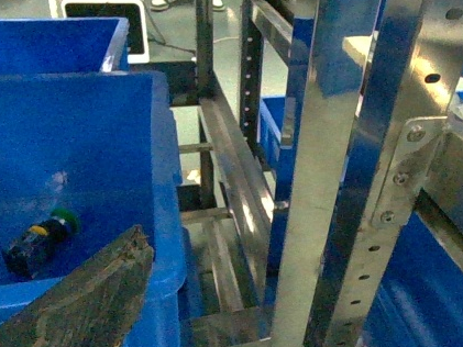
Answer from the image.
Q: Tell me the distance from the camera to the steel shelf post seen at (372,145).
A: 37.0 centimeters
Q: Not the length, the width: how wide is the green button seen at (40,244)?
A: 4.0 centimeters
